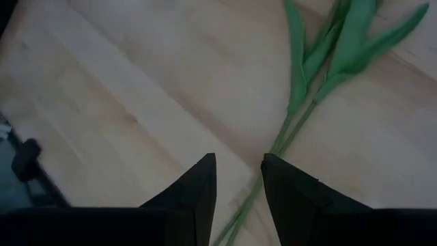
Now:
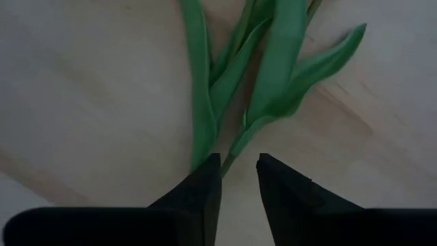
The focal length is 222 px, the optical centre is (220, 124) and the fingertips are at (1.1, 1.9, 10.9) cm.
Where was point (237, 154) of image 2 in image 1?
[319, 102]
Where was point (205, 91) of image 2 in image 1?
[300, 63]
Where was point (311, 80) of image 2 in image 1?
[380, 48]
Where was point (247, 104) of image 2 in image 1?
[328, 69]
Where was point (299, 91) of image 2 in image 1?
[368, 56]
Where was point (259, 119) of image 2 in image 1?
[335, 76]
